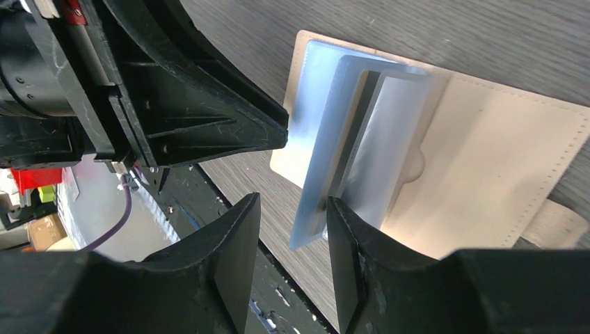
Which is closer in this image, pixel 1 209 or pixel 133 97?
pixel 133 97

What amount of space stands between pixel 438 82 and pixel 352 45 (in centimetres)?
5.6

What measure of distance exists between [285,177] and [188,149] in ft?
0.264

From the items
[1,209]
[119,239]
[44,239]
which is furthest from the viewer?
[44,239]

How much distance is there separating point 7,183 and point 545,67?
1449 millimetres

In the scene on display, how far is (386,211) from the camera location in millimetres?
180

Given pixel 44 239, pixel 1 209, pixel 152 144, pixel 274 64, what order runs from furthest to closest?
pixel 44 239 > pixel 1 209 > pixel 274 64 > pixel 152 144

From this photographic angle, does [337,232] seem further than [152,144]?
No

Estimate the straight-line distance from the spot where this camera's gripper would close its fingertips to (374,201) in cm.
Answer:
5.6

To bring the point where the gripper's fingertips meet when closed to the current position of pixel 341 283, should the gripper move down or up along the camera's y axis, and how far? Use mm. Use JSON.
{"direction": "down", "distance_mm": 21}

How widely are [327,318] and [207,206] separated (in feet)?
0.537

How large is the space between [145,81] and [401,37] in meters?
0.136

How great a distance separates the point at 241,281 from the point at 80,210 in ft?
2.339

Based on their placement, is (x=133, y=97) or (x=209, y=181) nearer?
(x=133, y=97)

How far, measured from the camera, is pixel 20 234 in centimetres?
343.6

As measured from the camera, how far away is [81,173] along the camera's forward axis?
596mm

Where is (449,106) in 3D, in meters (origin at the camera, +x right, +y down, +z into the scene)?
(0.076, -0.031, 0.149)

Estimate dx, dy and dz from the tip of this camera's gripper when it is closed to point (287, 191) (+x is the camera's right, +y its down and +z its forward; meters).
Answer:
(-0.004, 0.002, 0.089)

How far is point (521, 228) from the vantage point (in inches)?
5.50

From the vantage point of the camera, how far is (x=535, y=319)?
0.097 feet

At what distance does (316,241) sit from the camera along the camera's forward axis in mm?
229

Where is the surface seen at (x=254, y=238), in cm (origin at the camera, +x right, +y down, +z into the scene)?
(-1.9, 3.1, 13.4)

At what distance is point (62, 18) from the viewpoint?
0.123m

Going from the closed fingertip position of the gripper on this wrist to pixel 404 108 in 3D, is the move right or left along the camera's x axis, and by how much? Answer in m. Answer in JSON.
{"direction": "right", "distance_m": 0.059}

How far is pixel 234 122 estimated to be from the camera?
0.174 m

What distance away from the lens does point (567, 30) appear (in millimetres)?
121

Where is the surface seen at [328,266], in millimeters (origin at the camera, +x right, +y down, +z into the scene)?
(24, 74, 226)
